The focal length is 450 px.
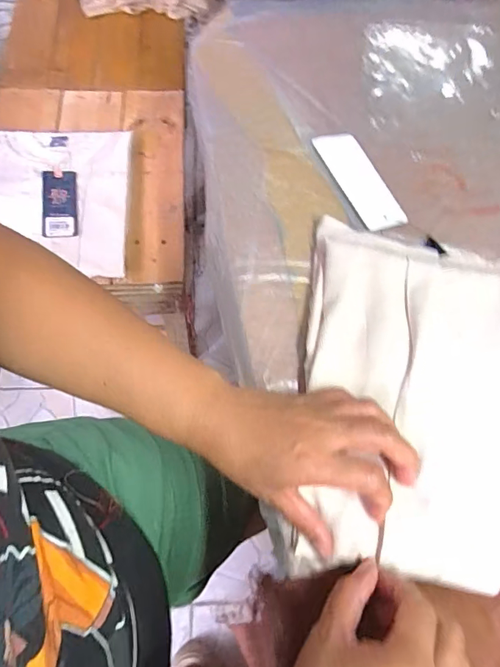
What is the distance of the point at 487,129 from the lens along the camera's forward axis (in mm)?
484

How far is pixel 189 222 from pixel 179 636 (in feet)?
2.96

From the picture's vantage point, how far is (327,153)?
1.485 ft

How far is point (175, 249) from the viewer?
0.64 metres

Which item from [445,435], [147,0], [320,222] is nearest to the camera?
[445,435]

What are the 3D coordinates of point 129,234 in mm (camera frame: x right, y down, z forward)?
(-170, -140, 635)

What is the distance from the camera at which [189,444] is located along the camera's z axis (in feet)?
0.96

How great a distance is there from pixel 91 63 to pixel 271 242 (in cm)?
59.1

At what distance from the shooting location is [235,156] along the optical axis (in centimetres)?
44.1

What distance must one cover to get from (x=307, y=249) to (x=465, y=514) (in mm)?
239

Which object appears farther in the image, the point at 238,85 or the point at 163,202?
the point at 163,202

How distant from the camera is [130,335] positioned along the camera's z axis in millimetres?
291

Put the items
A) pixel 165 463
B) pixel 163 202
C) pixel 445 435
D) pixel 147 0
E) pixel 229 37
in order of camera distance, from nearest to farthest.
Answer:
1. pixel 445 435
2. pixel 165 463
3. pixel 229 37
4. pixel 163 202
5. pixel 147 0

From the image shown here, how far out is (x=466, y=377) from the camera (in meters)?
0.33

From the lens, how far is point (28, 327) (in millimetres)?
275

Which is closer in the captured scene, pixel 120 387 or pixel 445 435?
pixel 120 387

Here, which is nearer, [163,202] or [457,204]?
[457,204]

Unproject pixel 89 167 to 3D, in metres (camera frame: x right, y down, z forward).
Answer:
(-0.233, -0.241, 0.655)

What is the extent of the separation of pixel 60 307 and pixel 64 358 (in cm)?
3.2

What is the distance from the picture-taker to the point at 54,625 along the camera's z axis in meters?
0.22

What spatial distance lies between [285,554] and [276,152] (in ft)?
1.17

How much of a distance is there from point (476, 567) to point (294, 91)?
47.2 centimetres

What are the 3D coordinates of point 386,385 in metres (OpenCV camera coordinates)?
(0.098, 0.037, 0.323)
